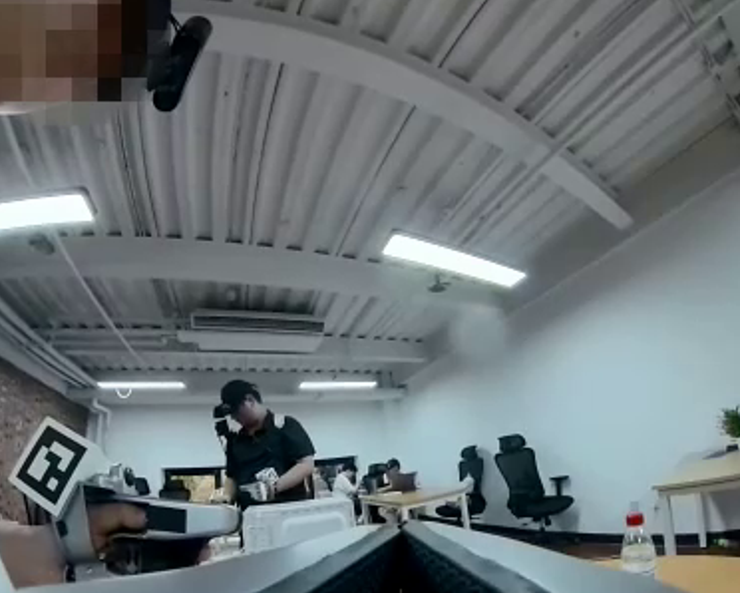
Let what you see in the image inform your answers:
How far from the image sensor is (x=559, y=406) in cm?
248.4

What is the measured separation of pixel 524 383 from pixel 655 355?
142.7cm

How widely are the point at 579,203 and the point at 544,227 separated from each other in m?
0.405

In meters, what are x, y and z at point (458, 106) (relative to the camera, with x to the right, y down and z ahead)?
(0.423, -0.995, 1.454)

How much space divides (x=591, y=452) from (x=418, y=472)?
3.130 metres

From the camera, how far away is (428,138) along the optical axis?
1924 mm

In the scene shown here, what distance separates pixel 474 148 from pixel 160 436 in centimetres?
537.8

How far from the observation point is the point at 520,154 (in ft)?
5.534

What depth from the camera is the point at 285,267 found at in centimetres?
259.2

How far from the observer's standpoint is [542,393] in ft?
8.908

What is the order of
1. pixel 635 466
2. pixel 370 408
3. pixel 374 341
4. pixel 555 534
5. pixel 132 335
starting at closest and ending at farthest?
pixel 635 466 < pixel 555 534 < pixel 132 335 < pixel 374 341 < pixel 370 408

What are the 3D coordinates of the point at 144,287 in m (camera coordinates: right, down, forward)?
(-2.299, -0.194, 2.794)

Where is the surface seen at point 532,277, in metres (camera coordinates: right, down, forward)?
(1.760, -0.269, 3.072)

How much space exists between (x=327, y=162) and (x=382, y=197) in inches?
20.11

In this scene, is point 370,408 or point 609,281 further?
point 370,408

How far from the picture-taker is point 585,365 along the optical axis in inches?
91.81

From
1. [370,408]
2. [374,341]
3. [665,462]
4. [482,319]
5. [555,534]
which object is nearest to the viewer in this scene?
[665,462]

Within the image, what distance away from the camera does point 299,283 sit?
258.8 cm

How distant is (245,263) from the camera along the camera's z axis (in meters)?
2.472

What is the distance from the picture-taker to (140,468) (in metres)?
3.539

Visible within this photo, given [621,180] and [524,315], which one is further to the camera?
[524,315]

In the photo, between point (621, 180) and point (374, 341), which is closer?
point (621, 180)

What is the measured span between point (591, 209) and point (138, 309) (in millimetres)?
4793
